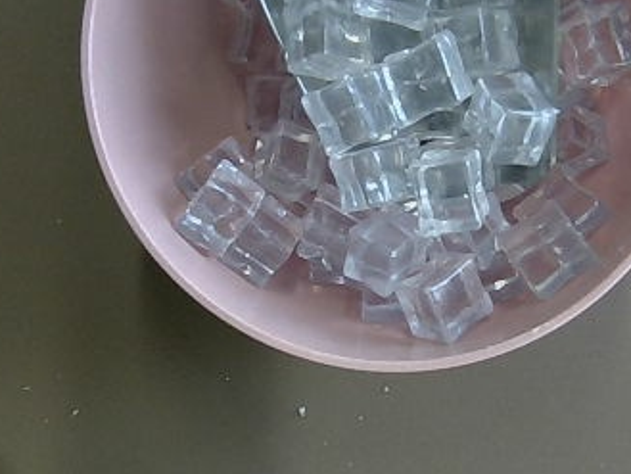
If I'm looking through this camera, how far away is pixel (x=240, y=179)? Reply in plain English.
That's 317 mm.
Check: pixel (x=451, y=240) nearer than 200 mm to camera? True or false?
false
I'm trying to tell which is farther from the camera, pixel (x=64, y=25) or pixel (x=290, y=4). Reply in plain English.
Pixel (x=64, y=25) lies farther out.
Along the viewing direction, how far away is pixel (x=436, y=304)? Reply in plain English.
Its depth is about 295 mm.
